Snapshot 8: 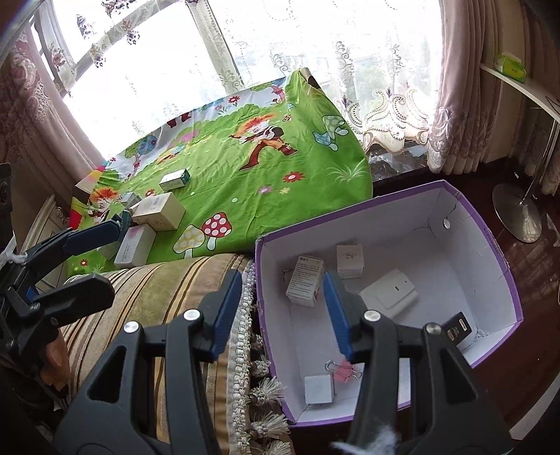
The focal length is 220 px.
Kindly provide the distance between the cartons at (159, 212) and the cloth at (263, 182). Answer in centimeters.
19.0
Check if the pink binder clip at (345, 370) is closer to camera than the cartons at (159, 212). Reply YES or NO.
YES
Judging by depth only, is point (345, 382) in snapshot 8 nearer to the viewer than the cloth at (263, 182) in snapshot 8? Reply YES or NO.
YES
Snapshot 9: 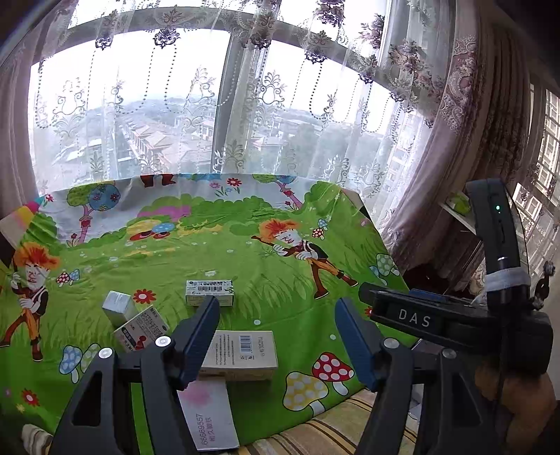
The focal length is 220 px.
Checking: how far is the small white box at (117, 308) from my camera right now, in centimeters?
22.3
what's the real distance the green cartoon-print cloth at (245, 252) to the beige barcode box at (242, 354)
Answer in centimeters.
24.8
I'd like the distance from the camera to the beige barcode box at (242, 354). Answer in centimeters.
21.7
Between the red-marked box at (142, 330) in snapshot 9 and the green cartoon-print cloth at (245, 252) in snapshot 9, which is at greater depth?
green cartoon-print cloth
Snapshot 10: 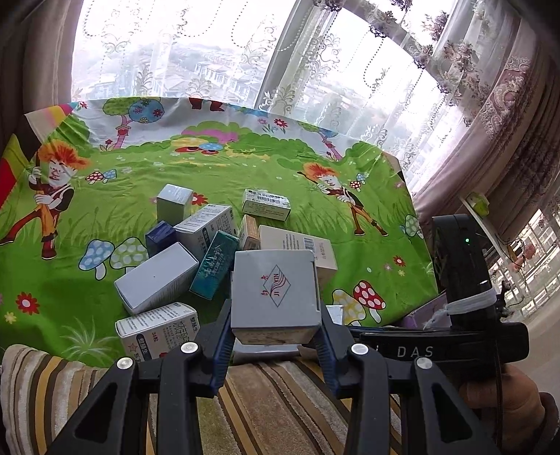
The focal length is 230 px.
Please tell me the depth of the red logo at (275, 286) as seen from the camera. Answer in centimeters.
10.0
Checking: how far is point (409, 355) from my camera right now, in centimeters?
9.6
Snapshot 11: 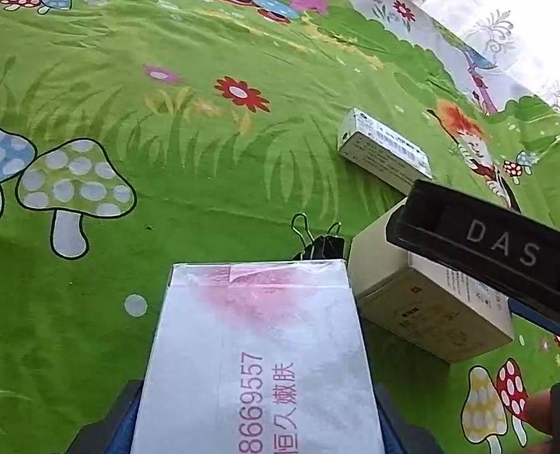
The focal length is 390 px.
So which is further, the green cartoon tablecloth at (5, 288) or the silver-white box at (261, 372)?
green cartoon tablecloth
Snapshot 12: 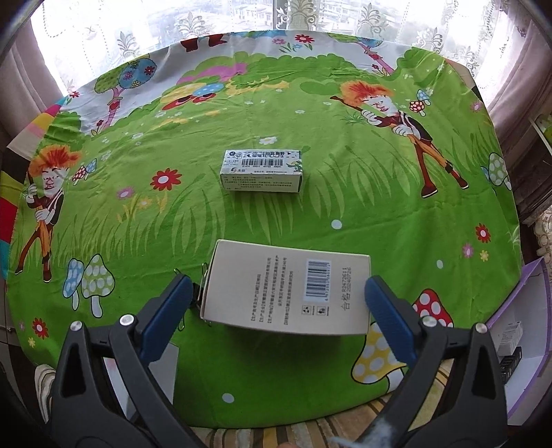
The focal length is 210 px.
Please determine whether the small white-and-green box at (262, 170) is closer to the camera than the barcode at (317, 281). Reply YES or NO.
NO
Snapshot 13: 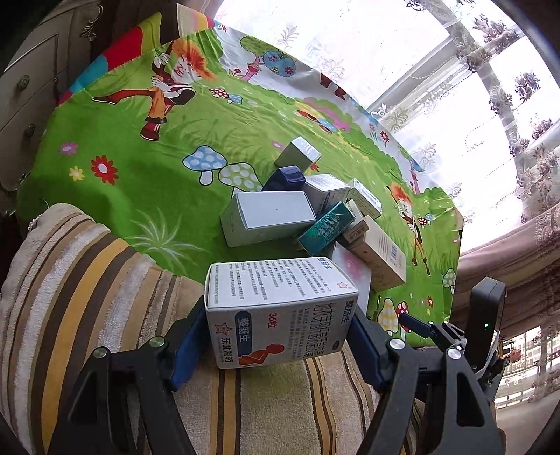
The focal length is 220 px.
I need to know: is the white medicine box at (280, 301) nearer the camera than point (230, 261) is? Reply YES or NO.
YES
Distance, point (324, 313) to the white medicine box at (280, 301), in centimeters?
2.2
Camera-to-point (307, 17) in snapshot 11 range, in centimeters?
42.4
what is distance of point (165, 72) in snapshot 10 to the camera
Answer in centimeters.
45.3
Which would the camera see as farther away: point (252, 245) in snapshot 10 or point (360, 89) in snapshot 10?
point (360, 89) in snapshot 10
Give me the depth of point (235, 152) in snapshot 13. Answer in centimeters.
26.0
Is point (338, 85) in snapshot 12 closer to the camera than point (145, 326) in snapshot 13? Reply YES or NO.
NO
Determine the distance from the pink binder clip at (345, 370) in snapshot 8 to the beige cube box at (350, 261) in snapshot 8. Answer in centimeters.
16.1
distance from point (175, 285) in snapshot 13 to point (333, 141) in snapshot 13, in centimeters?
43.4
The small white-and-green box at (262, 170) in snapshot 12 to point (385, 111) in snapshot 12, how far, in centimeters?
24.6
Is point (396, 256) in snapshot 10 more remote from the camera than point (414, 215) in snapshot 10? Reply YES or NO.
NO
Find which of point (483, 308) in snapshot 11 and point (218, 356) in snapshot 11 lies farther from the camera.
point (483, 308) in snapshot 11
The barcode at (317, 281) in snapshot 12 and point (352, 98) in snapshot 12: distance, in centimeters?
30.5
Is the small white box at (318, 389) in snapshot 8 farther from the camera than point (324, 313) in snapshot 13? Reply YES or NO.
YES
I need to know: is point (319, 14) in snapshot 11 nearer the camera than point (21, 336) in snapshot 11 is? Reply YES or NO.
NO
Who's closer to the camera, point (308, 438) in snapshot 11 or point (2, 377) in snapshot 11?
point (308, 438) in snapshot 11
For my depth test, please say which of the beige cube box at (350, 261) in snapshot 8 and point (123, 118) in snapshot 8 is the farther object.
point (123, 118) in snapshot 8
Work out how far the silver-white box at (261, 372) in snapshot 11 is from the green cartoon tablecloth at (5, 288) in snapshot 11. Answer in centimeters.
11.1
